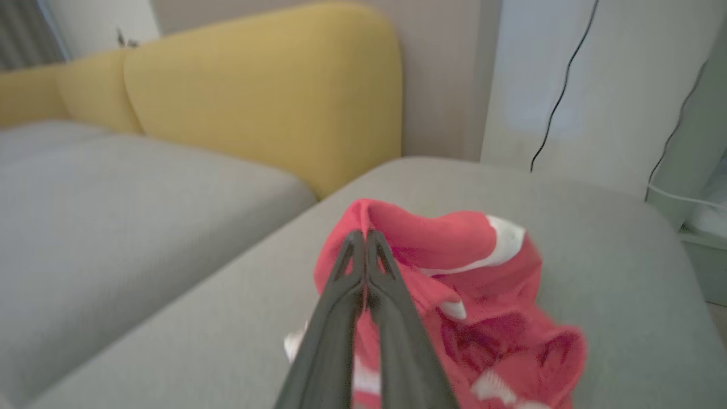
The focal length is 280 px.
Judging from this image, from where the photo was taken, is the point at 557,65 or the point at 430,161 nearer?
the point at 430,161

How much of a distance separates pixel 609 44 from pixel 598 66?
56 mm

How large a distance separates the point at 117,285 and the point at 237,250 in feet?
0.576

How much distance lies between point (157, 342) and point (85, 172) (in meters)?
0.697

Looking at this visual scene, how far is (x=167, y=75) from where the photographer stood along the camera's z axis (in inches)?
35.27

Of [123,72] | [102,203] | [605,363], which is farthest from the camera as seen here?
[123,72]

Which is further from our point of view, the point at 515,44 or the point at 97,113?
the point at 97,113

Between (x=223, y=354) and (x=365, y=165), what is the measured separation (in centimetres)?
56.1

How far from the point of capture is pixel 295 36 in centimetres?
58.1

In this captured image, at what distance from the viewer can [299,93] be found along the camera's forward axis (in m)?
0.619

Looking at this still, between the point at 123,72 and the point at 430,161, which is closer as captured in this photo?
the point at 430,161

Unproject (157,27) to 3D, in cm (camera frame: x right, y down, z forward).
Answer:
(-101.6, -93.4, 131.1)

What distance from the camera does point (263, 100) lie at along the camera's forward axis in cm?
68.9

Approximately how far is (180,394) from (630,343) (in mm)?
349

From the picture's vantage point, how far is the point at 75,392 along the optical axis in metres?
0.202

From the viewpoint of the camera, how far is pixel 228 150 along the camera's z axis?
0.872 m

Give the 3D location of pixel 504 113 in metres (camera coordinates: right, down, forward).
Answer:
(0.464, -0.342, 0.906)

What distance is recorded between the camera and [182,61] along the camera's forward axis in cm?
82.1

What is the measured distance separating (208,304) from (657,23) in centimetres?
111.2

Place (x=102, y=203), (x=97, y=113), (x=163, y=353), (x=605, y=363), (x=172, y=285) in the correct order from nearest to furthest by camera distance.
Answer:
1. (x=605, y=363)
2. (x=163, y=353)
3. (x=172, y=285)
4. (x=102, y=203)
5. (x=97, y=113)

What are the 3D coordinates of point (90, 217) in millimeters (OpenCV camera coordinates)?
(-483, 2, 471)

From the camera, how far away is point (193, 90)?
0.842 m

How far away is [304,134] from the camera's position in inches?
26.05
